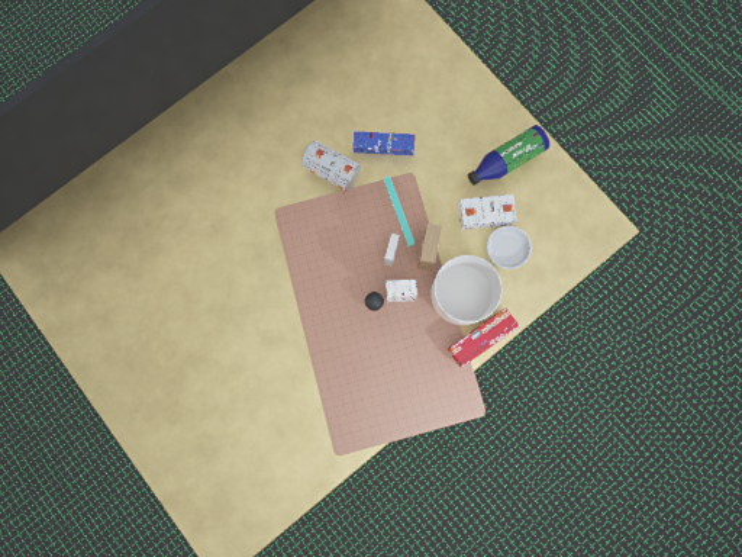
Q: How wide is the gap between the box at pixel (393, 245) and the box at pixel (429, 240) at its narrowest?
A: 52mm
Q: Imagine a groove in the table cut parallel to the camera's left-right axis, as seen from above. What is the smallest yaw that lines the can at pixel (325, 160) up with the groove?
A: 30°
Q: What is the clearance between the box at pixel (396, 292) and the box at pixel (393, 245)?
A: 46mm
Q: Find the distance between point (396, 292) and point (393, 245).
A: 102mm
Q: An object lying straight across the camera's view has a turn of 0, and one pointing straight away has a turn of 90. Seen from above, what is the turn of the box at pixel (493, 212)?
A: 5°
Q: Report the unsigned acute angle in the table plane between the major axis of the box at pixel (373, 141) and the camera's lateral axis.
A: 4°
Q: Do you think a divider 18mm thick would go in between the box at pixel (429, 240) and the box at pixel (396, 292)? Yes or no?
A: yes
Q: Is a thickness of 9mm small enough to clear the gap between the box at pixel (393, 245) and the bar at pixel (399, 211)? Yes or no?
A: yes
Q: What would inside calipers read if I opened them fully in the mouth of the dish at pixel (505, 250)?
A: 90mm
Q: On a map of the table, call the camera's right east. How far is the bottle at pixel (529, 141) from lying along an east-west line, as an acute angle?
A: 32°
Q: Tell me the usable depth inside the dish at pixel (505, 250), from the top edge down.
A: 20mm
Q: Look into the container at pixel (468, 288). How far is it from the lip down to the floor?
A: 91mm
